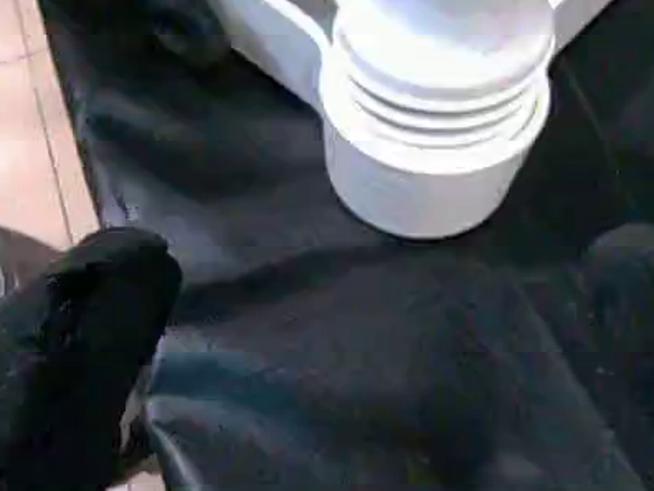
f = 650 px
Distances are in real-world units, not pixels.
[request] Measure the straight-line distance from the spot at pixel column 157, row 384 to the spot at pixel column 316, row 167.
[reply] Around 7.4 cm, point to point.
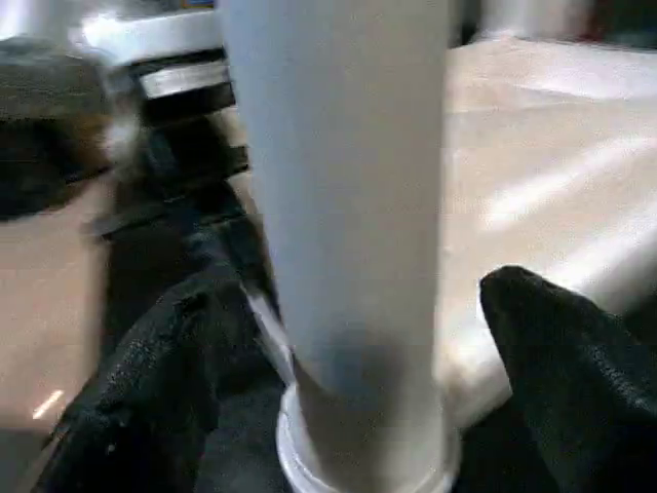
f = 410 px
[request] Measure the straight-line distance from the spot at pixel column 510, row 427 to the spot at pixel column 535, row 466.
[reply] Around 1.6 cm, point to point.
